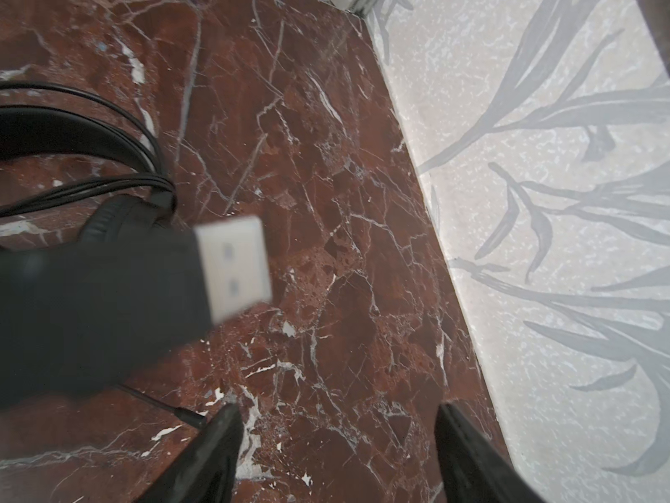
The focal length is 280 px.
jaw tip to the earcup at (x=125, y=218) distance ... 206 mm.
the headphones left/right of gripper ... Left.
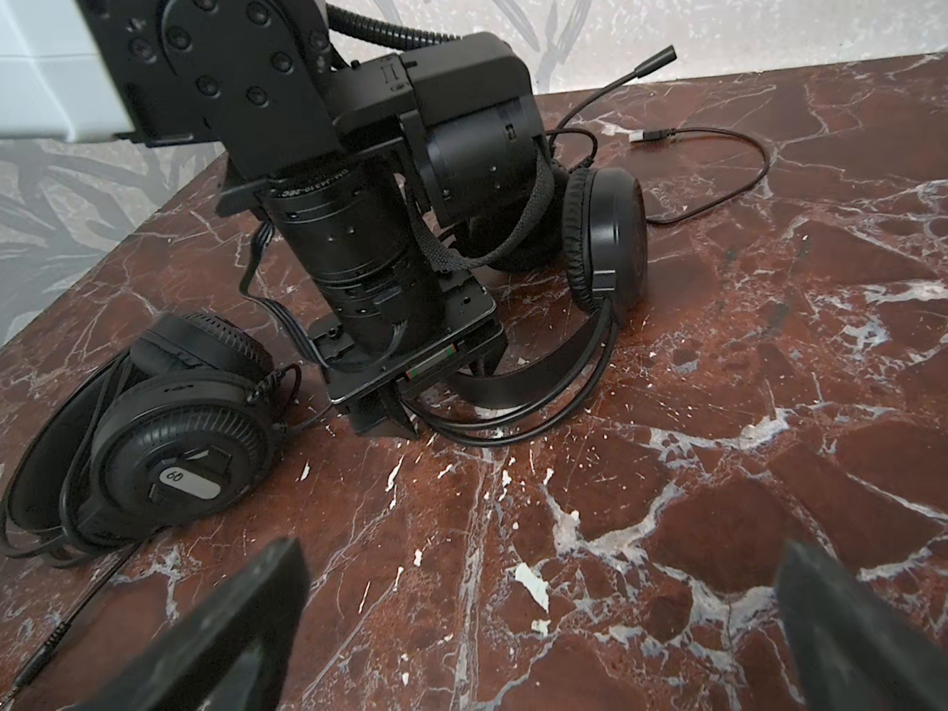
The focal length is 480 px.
jaw tip to the headphones at (x=156, y=446) distance ... 302 mm.
the earcup at (x=578, y=185) left/right of gripper ... Right.
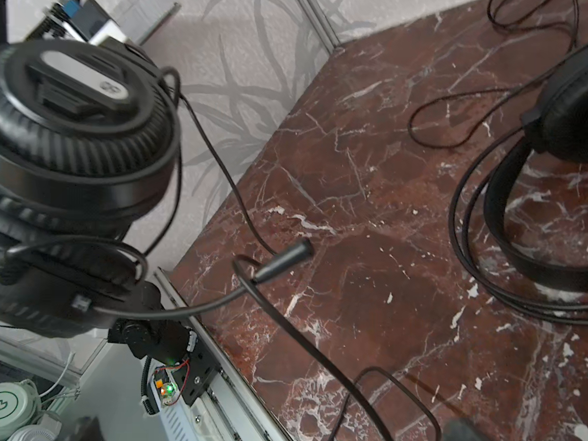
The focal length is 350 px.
jaw tip to the headphones at (x=66, y=108) distance ... 148 mm.
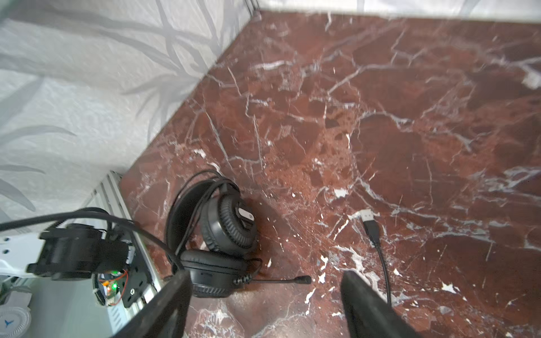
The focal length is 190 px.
jaw tip to the headset distance ... 208 mm.
